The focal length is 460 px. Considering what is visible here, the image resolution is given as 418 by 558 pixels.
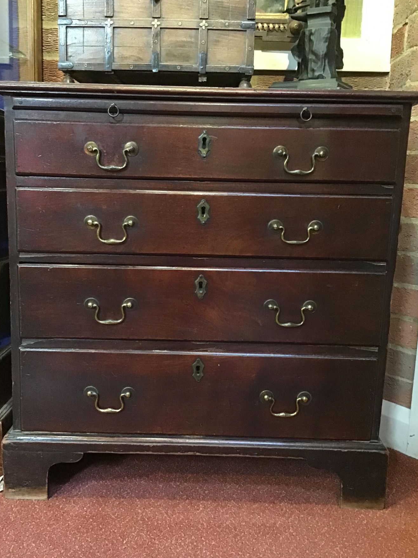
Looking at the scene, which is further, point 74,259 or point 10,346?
point 10,346

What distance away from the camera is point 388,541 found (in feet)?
3.82

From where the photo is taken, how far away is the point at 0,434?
1.30 m

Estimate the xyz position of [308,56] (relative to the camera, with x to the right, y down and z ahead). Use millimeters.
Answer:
(281, -632, 1287)

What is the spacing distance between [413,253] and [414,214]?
125mm

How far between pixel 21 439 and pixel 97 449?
7.9 inches

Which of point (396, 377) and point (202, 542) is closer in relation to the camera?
point (202, 542)

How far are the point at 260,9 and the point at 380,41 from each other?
1.39 feet

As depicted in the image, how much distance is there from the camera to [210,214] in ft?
3.67

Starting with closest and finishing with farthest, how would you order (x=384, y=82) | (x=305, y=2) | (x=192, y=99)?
(x=192, y=99) < (x=305, y=2) < (x=384, y=82)

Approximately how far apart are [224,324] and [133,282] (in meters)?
0.26

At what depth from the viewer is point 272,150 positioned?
1096mm

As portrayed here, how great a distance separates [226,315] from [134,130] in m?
0.51

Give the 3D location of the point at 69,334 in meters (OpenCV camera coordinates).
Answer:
(-0.36, 0.14, 1.18)

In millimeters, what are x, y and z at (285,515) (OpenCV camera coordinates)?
(205, 631, 1236)

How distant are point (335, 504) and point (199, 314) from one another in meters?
0.66

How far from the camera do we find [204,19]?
3.84ft

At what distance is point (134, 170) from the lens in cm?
110

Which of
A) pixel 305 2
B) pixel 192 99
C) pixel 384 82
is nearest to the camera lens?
pixel 192 99

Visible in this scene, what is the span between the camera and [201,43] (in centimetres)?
118

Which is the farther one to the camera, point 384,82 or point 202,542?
point 384,82

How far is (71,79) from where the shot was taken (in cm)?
128

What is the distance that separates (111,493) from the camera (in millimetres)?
1298
